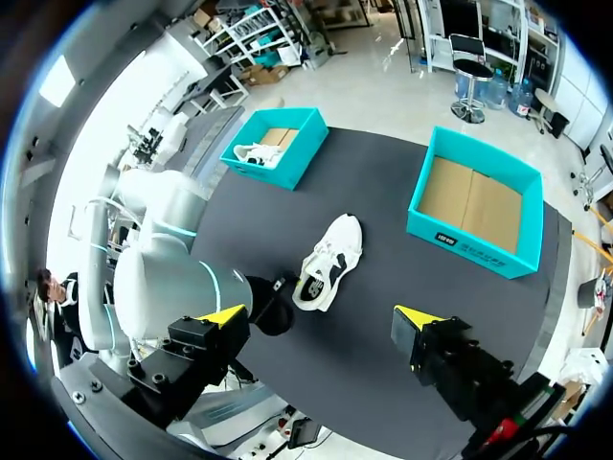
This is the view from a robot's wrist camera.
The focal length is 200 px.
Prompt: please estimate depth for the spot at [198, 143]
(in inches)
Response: Roughly 49.6 inches.

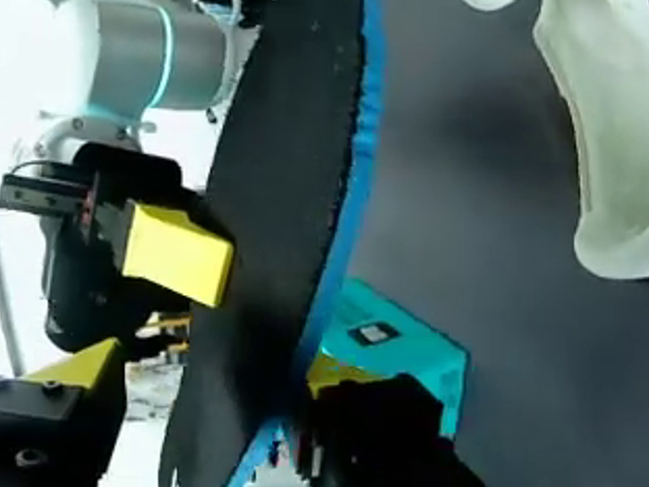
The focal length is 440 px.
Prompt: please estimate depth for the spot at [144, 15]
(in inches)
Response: Roughly 12.6 inches.

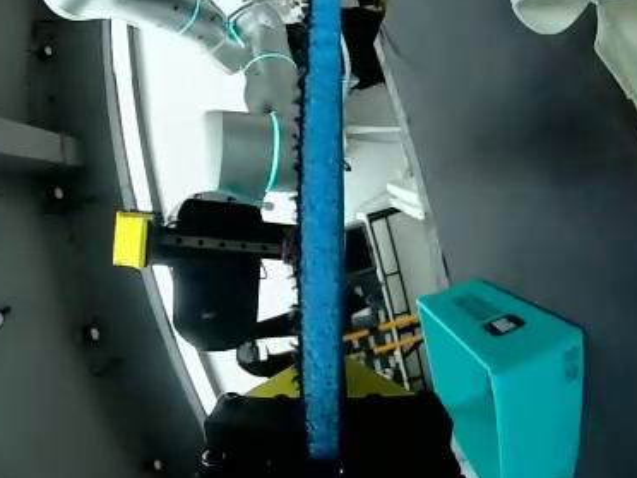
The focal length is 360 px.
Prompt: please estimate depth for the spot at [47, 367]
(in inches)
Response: Roughly 80.3 inches.

